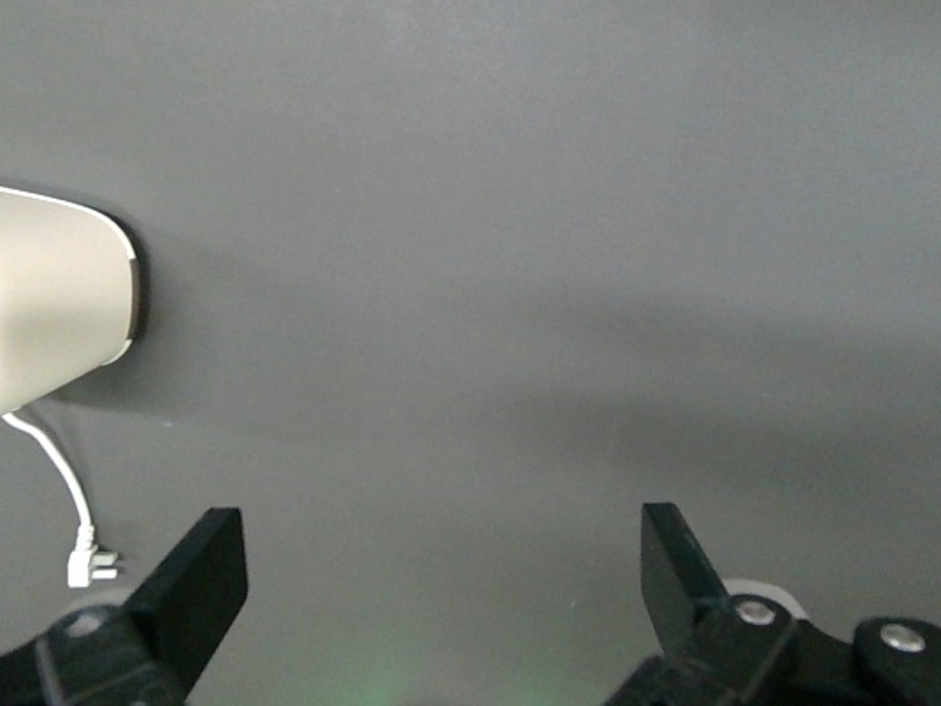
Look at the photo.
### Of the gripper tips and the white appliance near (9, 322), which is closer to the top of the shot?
The white appliance near (9, 322).

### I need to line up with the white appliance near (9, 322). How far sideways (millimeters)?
293 millimeters to the left.

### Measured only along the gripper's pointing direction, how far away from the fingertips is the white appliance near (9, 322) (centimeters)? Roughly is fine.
Approx. 27 centimeters.

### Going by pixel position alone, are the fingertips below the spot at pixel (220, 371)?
Yes.

